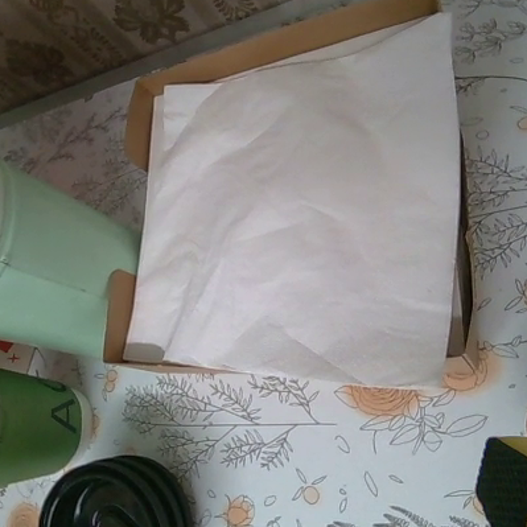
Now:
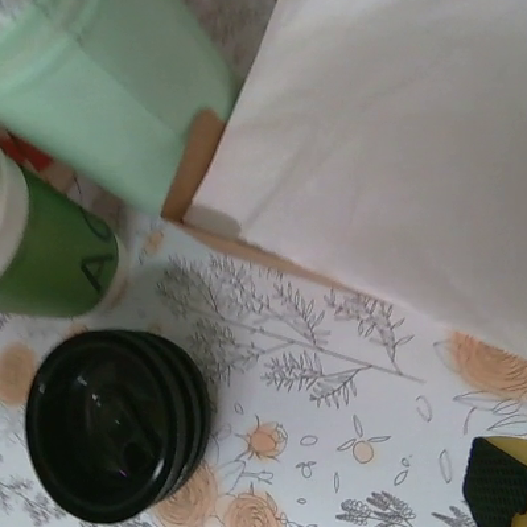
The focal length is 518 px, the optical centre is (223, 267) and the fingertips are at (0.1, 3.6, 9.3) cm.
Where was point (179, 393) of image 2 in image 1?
[155, 495]
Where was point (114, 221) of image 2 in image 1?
[74, 372]
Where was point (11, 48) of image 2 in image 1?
out of view
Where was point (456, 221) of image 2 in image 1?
[300, 303]
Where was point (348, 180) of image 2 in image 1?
[224, 295]
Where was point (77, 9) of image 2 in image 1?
[0, 244]
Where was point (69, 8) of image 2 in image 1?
out of view
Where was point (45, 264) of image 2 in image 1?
[23, 427]
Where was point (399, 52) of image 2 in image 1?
[235, 193]
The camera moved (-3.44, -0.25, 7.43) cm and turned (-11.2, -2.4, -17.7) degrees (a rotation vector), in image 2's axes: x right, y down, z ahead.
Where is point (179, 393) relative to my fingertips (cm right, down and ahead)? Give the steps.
Match in image 1: (155, 495)
Lens distortion: small
Corrected for the turn = (155, 495) rotated by (11.2, 2.4, 17.7) degrees = (133, 357)
Shift in x = 133 - 179 = -46 px
Pixels from centre = 133 - 223 = -90 px
Depth = (focal length * move right - pixels from centre * move ahead) / shift = (518 * (-3.44) - (-90) * 7.43) / (-46) = (-1781.92 - (-668.7)) / (-46) = -1113.22 / (-46) = 24.2 cm
Right of the camera = (x - centre x) * depth / focal length = (179 - 223) * 24.2 / 518 = -2.1 cm
Down from the camera = (y - centre y) * depth / focal length = (393 - 267) * 24.2 / 518 = 5.9 cm
From the fingertips = (right, down, depth) - fingertips = (-2.1, 5.9, 24.2) - (0.1, 3.6, 9.3) = (-2.2, 2.3, 14.9) cm
Between the fingers? no
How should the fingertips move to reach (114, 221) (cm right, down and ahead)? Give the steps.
Match in image 1: (74, 372)
Lens distortion: small
Corrected for the turn = (74, 372) rotated by (11.2, 2.4, 17.7) degrees = (90, 225)
Shift in x = 90 - 114 = -24 px
Pixels from centre = 90 - 223 = -133 px
Depth = (focal length * move right - pixels from centre * move ahead) / shift = (518 * (-3.44) - (-133) * 7.43) / (-24) = (-1781.92 - (-988.19)) / (-24) = -793.73 / (-24) = 33.1 cm
Right of the camera = (x - centre x) * depth / focal length = (114 - 223) * 33.1 / 518 = -7.0 cm
Down from the camera = (y - centre y) * depth / focal length = (221 - 267) * 33.1 / 518 = -2.9 cm
From the fingertips = (right, down, depth) - fingertips = (-7.0, -2.9, 33.1) - (0.1, 3.6, 9.3) = (-7.1, -6.5, 23.8) cm
Between the fingers? no
